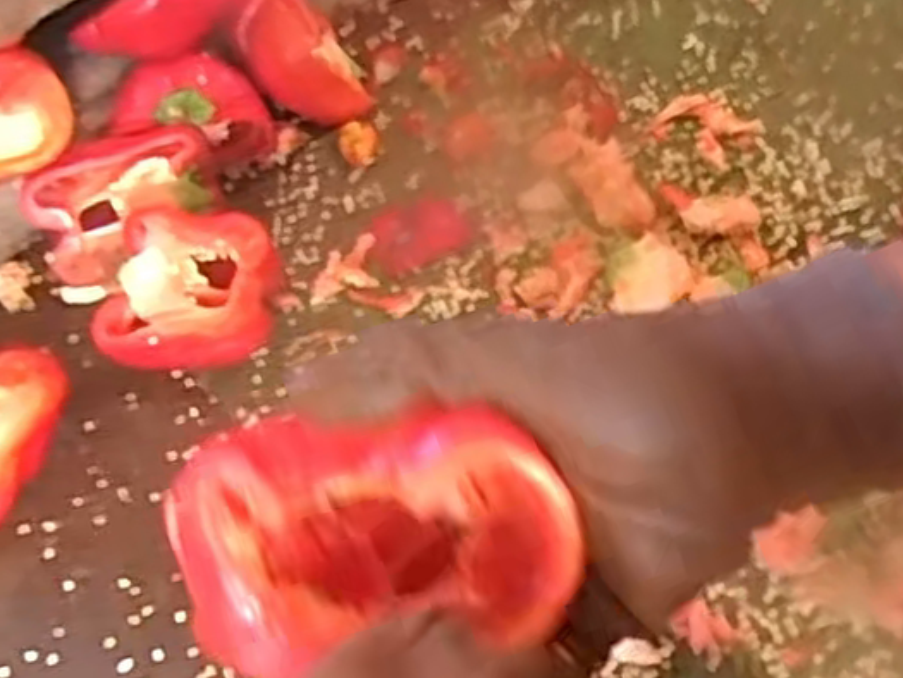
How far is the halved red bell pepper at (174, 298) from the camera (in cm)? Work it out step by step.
Endpoints: (91, 319), (272, 319)
Real span ≈ 8.5 cm
Span in the image = 272 - 91 = 181 px
Focal length ≈ 1170 px
Distance = focal length · real span / span in the image = 1170 · 8.5 / 181 = 54.9 cm
